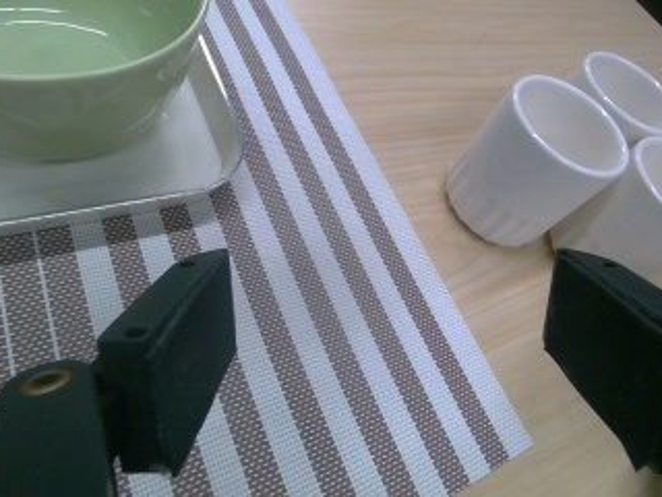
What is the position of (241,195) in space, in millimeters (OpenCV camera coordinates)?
(-42, -25, 211)

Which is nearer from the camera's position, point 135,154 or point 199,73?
point 135,154

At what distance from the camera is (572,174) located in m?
0.188

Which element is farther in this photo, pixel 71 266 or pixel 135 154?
pixel 135 154

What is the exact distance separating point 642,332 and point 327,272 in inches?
5.67

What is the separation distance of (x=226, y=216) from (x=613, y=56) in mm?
235

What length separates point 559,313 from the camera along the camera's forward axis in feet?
0.301

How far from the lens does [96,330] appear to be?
0.535ft

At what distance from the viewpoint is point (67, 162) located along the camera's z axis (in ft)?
0.622

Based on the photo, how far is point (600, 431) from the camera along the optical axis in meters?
0.205

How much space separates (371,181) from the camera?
24.0 cm

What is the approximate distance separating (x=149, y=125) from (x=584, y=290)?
6.78 inches

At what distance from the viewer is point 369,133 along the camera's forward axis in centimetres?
25.9

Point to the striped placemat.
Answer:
(321, 311)

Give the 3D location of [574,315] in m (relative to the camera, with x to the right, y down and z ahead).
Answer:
(0.048, 0.013, 0.087)

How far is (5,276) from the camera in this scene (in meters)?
0.164

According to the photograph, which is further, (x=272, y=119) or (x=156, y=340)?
(x=272, y=119)

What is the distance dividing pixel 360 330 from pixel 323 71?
16.5 centimetres
